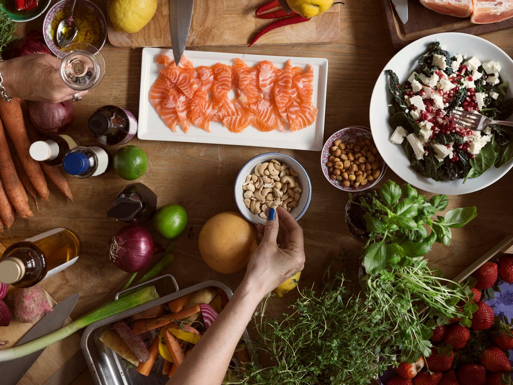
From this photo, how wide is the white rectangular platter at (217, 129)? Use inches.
I'd put it at 6.7 inches.
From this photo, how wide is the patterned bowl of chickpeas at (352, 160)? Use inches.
I'd put it at 4.6 inches.
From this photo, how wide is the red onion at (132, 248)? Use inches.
I'd put it at 3.2 inches.
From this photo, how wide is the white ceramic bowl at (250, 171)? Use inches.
I'd put it at 5.5 inches.
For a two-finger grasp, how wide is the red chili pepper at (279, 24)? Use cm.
That'd be about 1.4 centimetres.
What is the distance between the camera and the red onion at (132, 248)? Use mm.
Depth: 959 millimetres.
